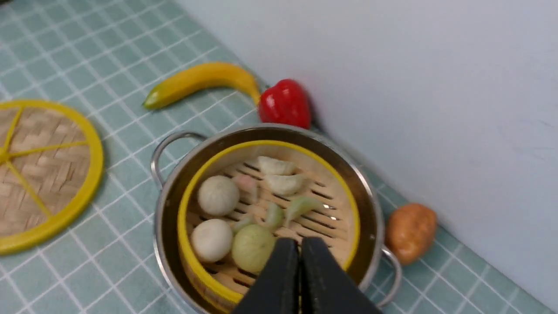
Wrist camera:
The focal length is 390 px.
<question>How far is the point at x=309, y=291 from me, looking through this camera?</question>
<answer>0.097 meters</answer>
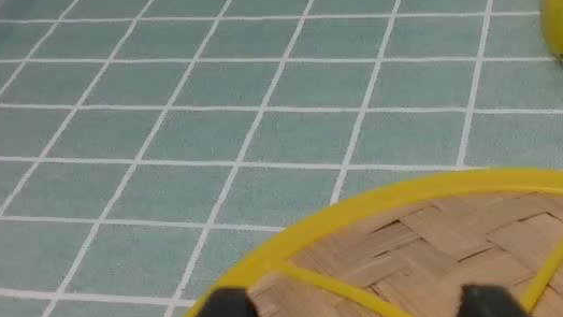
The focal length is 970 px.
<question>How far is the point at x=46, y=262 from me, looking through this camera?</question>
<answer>0.372 meters</answer>
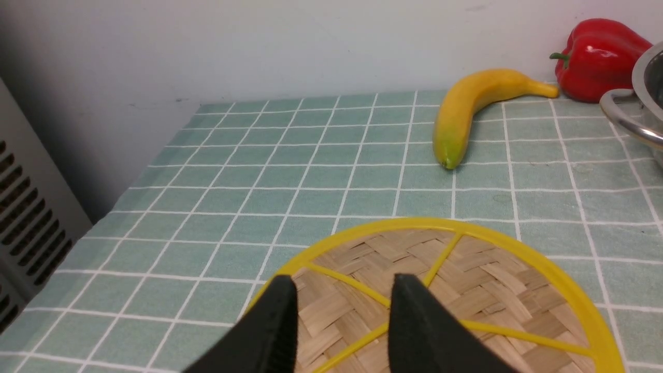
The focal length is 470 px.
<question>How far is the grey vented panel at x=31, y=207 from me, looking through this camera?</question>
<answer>0.600 meters</answer>
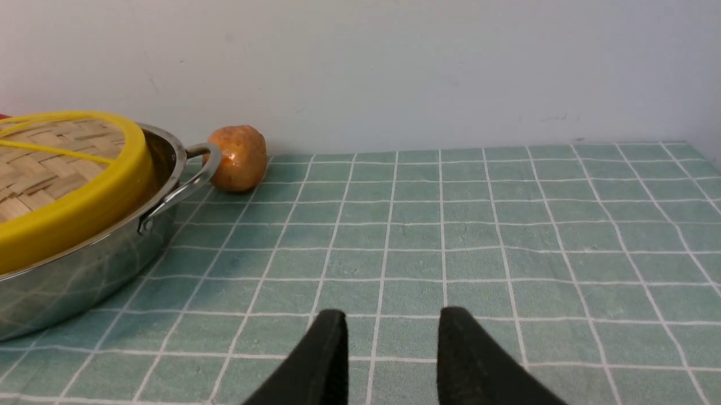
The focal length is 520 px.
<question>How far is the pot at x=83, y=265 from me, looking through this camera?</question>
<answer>0.344 meters</answer>
